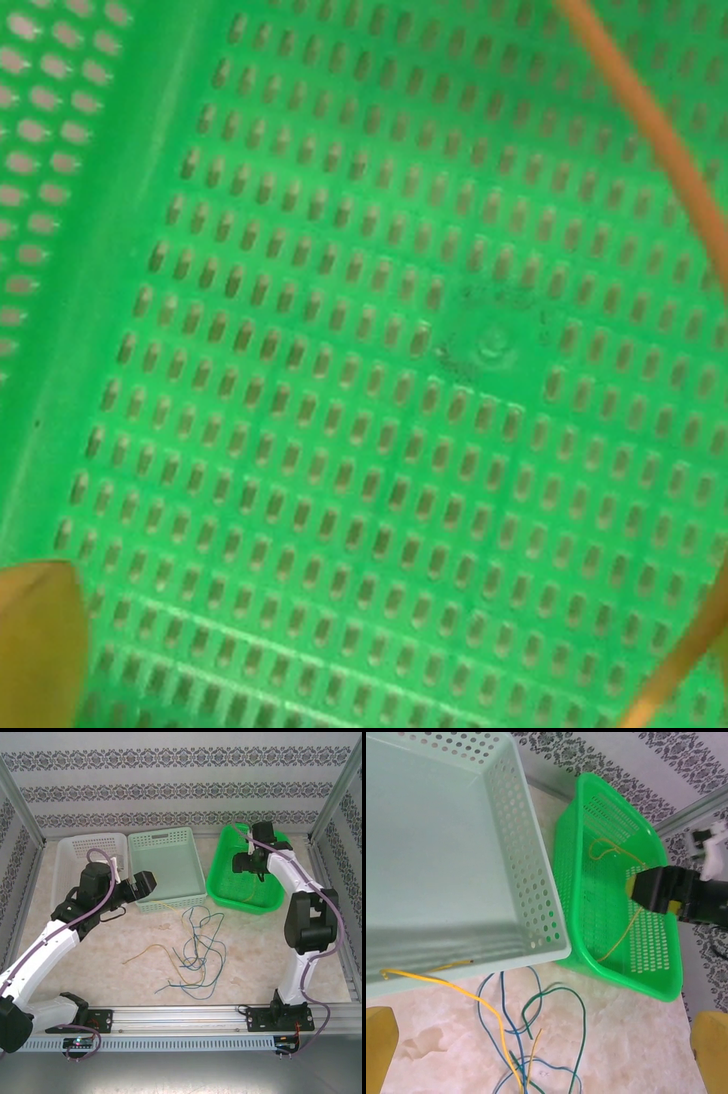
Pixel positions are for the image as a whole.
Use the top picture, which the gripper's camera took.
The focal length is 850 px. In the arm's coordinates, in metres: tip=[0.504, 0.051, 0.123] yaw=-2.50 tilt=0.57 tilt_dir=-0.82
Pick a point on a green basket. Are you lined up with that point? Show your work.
Green basket: pixel (247, 404)
Where the gripper would land: (430, 488)
Gap right in the image ≈ -0.043 m
Gap up in the image ≈ 0.020 m
Image right, in the arm's axes = (cos(yaw), sin(yaw)) = (cos(-2.50), sin(-2.50)) = (-0.801, -0.598)
Image up, in the arm's axes = (-sin(yaw), cos(yaw)) = (0.598, -0.801)
Move = gap right · image right + gap up · image up = -0.043 · (-0.801, -0.598) + 0.020 · (0.598, -0.801) = (0.046, 0.010) m
Goal = tip + move = (0.504, 0.051) + (0.046, 0.010) = (0.550, 0.061) m
Distance to move = √(0.046² + 0.010²) = 0.047 m
Lined up (within 0.02 m)? 0.047 ≥ 0.02, so no
